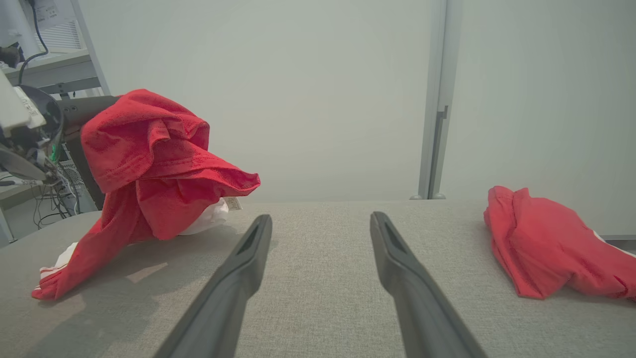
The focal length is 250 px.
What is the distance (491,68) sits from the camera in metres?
0.602

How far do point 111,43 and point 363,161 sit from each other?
82.1 centimetres

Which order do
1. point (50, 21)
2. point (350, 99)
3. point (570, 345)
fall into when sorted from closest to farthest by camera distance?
1. point (570, 345)
2. point (350, 99)
3. point (50, 21)

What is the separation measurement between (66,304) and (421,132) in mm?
792

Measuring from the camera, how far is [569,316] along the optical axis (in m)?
0.222

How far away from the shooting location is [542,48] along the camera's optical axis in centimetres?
56.5

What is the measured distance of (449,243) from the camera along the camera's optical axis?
33.5 centimetres

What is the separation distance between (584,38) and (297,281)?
85.7 cm

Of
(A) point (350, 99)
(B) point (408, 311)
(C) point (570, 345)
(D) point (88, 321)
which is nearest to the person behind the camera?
(B) point (408, 311)

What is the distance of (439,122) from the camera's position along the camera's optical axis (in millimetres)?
675

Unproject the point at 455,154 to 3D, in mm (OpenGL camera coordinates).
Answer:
(400, 128, -707)

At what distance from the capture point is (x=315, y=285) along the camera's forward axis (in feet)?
0.913

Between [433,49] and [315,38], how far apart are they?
0.298 m

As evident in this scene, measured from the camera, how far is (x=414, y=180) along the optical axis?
0.758 meters

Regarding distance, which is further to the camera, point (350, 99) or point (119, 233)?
point (350, 99)

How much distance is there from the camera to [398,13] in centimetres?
57.9

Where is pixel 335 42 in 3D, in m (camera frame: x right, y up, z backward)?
(0.045, 0.402, -0.623)

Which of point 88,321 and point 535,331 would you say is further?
point 88,321

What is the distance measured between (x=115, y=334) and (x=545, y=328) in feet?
1.368

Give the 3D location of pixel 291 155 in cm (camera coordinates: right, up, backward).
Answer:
(-8.1, 13.6, -77.3)

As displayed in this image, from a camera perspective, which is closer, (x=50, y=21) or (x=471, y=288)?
(x=471, y=288)

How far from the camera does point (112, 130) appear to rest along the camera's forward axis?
0.224 metres

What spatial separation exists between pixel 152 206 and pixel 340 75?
0.568m
